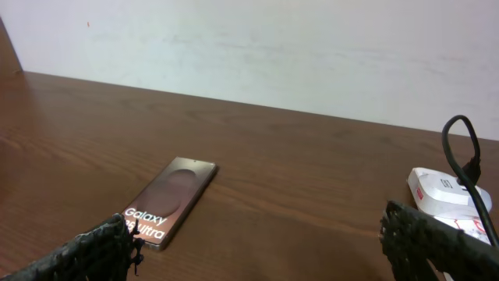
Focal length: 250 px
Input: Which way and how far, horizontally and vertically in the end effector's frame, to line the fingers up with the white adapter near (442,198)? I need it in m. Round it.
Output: To line the gripper up with the white adapter near (442,198) in its own frame, it should move 0.22 meters to the right and 0.11 meters down.
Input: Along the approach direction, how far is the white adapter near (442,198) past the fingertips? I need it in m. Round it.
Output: The remaining forward travel before the fingers are even with the white adapter near (442,198) is 0.16 meters.
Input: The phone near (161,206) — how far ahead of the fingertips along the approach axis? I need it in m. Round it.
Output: The axial distance from the jaws to the phone near (161,206) is 0.19 meters.
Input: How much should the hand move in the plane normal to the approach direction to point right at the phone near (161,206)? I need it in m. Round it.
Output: The alignment correction needed for the phone near (161,206) in the gripper's frame is 0.11 meters to the left and 0.15 meters down.
